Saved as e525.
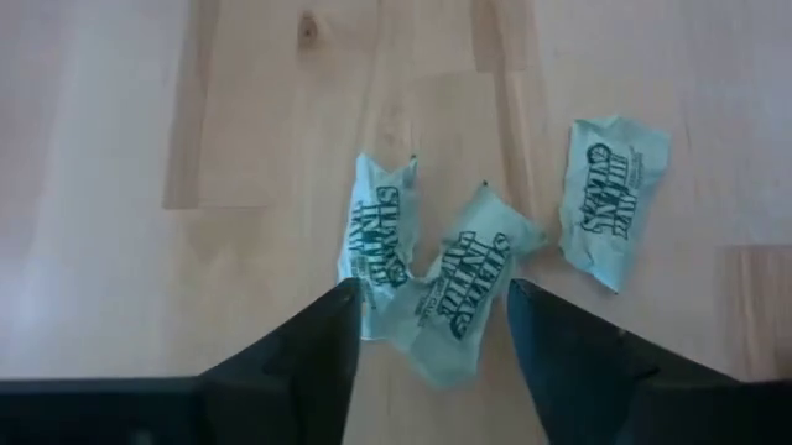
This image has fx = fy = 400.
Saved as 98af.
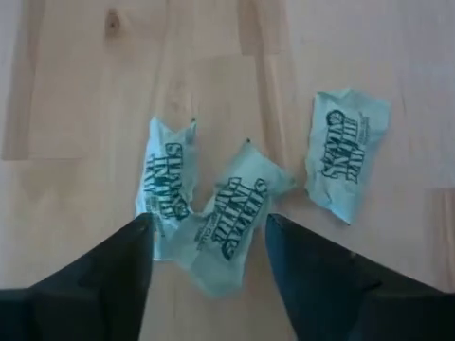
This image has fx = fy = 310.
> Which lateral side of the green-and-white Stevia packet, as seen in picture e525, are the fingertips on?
left
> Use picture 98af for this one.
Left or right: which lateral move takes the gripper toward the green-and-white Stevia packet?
right
